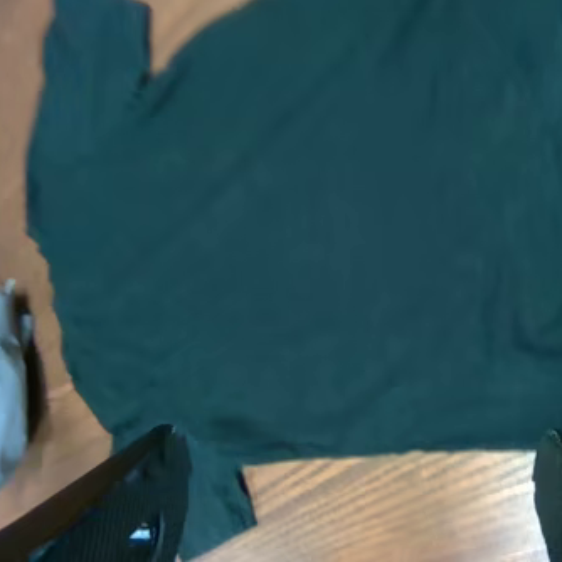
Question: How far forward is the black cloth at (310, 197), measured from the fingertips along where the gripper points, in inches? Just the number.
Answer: 13.1

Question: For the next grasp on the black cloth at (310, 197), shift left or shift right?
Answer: left

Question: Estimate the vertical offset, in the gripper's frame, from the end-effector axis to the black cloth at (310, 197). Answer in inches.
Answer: down 2.5

